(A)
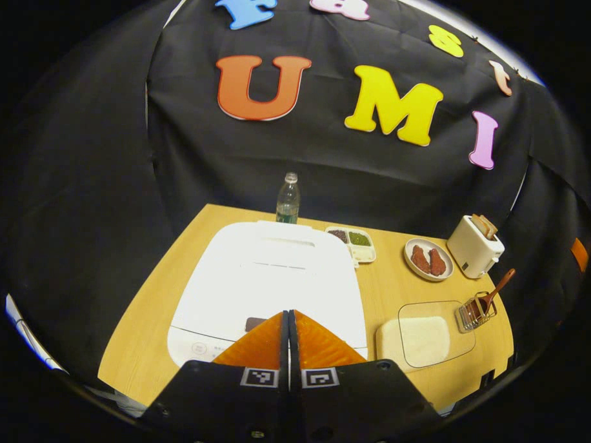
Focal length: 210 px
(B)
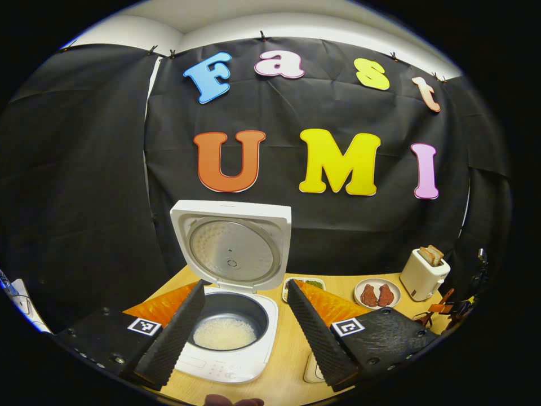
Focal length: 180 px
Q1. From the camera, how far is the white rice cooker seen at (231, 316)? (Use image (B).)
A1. Roughly 36.6 centimetres.

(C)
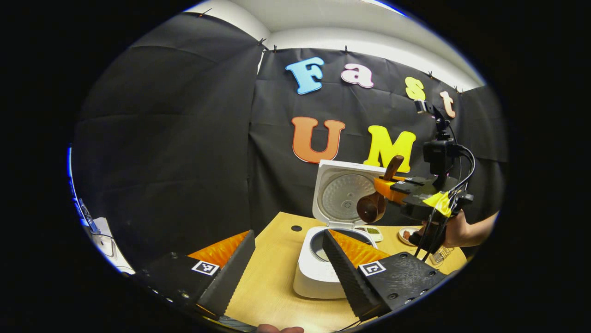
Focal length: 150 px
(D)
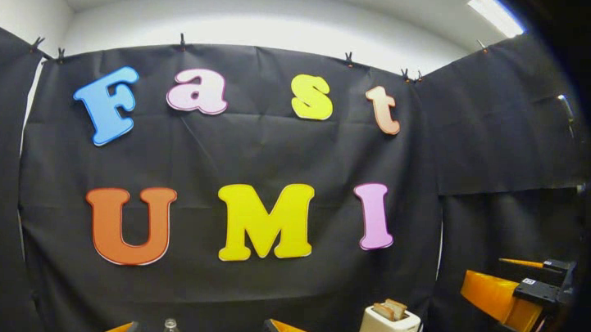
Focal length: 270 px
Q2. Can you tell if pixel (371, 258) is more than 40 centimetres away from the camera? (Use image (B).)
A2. Yes.

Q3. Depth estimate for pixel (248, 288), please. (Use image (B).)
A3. Around 37.0 centimetres.

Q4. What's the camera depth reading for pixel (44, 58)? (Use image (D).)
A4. 66.4 centimetres or so.

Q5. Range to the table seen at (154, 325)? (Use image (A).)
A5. Maybe 28.8 centimetres.

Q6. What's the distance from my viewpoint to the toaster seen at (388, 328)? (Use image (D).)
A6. Its depth is about 57.5 centimetres.

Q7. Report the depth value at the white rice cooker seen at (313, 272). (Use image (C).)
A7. I'd estimate 22.1 centimetres.

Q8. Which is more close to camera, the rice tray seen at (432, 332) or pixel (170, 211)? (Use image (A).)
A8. The rice tray seen at (432, 332), it seems.

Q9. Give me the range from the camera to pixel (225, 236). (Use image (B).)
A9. About 31.2 centimetres.

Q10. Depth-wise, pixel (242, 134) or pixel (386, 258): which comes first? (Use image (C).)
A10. Pretty sure it's pixel (386, 258).

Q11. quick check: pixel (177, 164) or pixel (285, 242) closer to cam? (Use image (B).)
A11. I'd say pixel (285, 242).

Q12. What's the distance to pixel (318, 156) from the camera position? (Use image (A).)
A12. 65.6 centimetres.

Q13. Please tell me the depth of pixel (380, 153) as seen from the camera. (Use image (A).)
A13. Its depth is about 63.4 centimetres.

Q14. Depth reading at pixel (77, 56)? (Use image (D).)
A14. The camera is 74.7 centimetres from pixel (77, 56).

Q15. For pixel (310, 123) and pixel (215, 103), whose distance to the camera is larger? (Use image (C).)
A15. It would be pixel (310, 123).

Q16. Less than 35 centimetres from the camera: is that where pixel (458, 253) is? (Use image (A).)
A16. No.

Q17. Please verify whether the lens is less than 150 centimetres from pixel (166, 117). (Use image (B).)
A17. Yes.

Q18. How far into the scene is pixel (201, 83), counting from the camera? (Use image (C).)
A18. Roughly 47.3 centimetres from the viewpoint.

